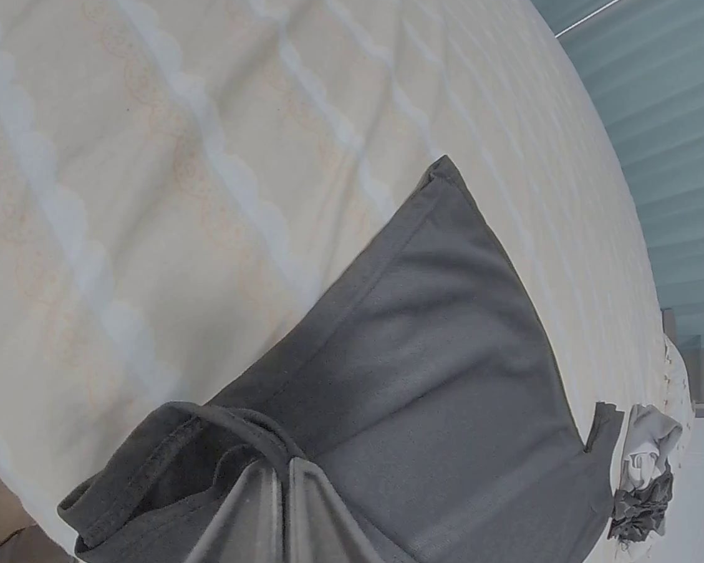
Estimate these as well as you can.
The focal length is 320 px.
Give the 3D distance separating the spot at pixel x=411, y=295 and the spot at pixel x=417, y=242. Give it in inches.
1.3 in
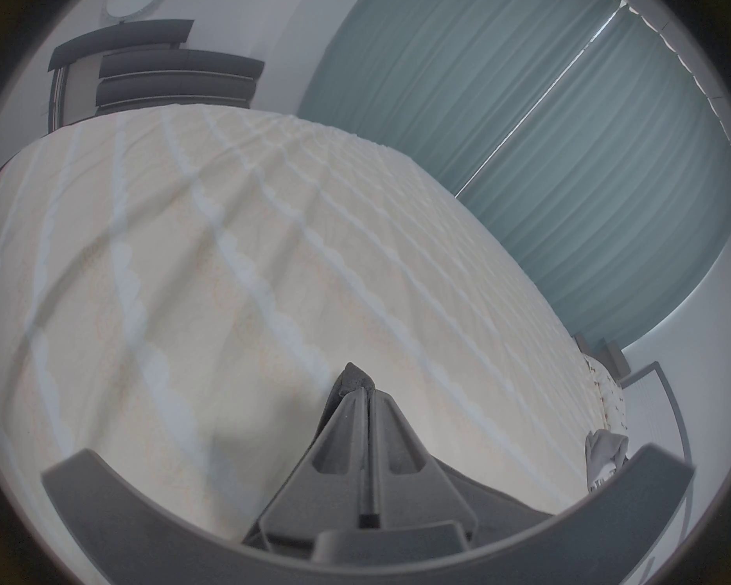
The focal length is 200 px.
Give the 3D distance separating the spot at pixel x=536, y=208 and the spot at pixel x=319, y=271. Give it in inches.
55.7 in
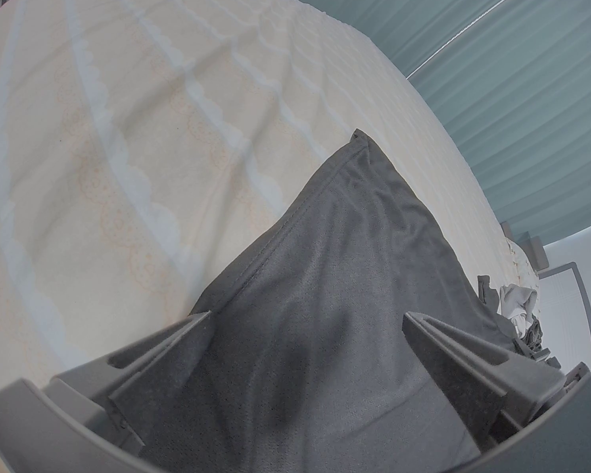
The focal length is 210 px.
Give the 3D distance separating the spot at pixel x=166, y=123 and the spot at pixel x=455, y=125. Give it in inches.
64.4 in
